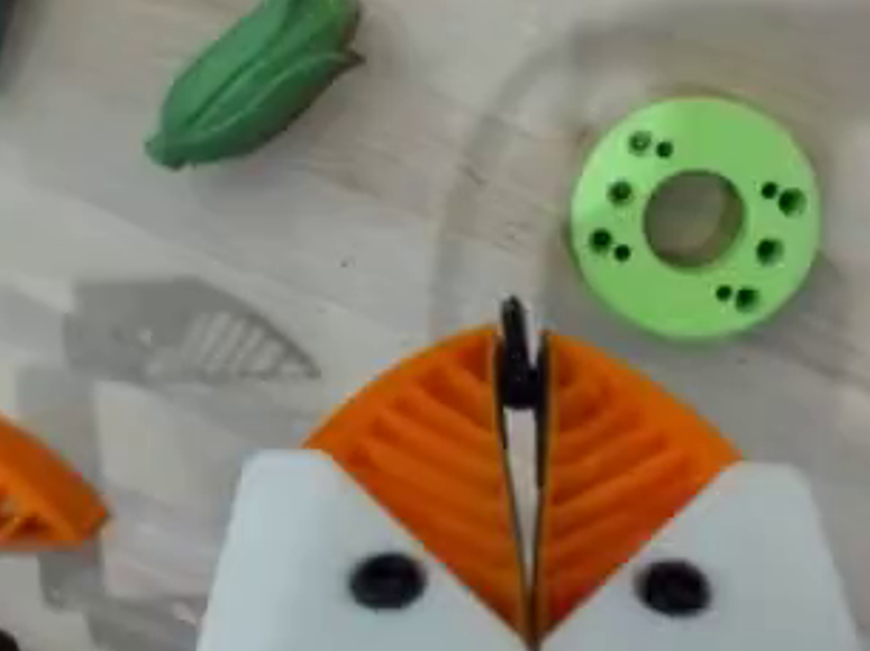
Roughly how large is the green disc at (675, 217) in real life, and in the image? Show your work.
True size ≈ 8.7 cm
Edges: (572, 217), (817, 217)
Apparent size = 817 − 572 = 245 px
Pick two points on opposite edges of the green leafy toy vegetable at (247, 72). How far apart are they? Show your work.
True size ≈ 3.7 cm
Edges: (219, 41), (292, 120)
Apparent size = √((292 − 219)² + (120 − 41)²) = 108 px
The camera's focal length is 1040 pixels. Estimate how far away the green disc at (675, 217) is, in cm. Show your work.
Distance from the camera = focal length × true size ÷ apparent size = 1040 × 8.7 ÷ 245 = 36.9 cm
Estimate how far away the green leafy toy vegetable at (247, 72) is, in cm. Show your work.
Distance from the camera = focal length × true size ÷ apparent size = 1040 × 3.7 ÷ 108 = 35.6 cm
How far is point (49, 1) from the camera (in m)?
0.403
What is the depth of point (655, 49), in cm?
38.5
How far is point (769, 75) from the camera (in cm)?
38.3
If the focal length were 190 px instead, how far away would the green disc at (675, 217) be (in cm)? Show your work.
Distance from the camera = focal length × true size ÷ apparent size = 190 × 8.7 ÷ 245 = 6.7 cm
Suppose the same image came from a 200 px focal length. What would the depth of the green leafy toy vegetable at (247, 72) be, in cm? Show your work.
Distance from the camera = focal length × true size ÷ apparent size = 200 × 3.7 ÷ 108 = 6.9 cm
